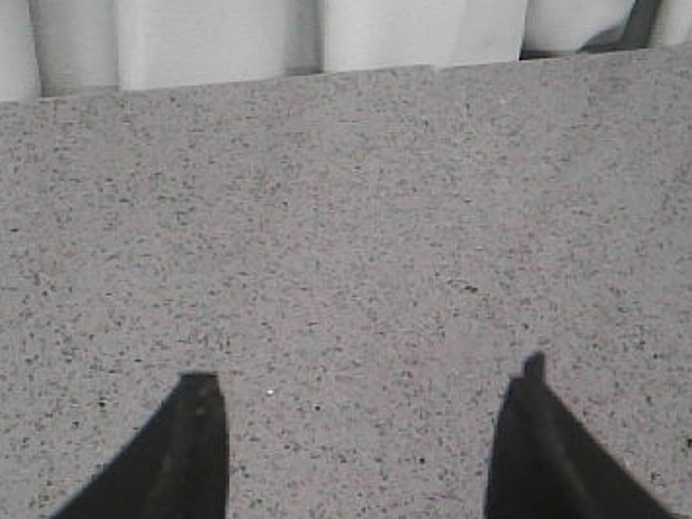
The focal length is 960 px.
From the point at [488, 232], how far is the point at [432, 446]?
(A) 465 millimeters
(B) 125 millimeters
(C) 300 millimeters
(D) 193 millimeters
(B) 125 millimeters
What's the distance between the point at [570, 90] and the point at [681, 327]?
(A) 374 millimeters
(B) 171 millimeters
(B) 171 millimeters
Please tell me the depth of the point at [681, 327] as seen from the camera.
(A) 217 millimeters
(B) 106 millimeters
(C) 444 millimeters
(C) 444 millimeters
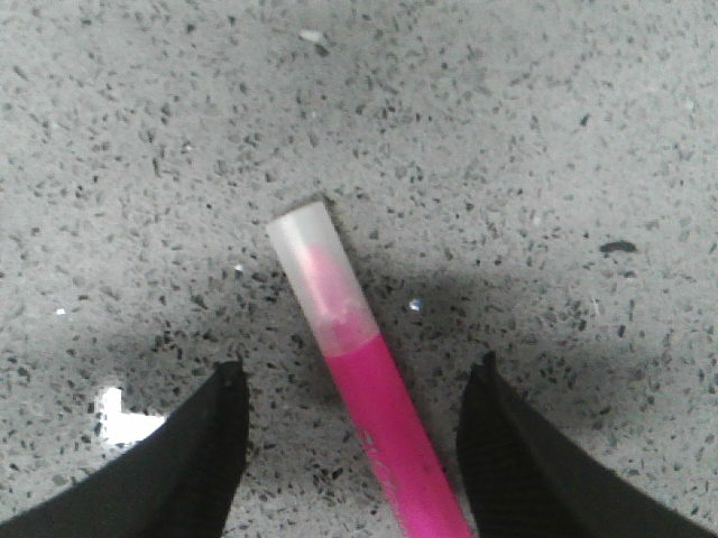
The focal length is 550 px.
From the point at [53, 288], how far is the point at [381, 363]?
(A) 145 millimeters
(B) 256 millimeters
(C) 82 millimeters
(C) 82 millimeters
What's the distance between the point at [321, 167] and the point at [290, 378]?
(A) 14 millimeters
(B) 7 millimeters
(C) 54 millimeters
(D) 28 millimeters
(C) 54 millimeters
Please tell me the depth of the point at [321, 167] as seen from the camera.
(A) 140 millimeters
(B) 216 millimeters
(A) 140 millimeters
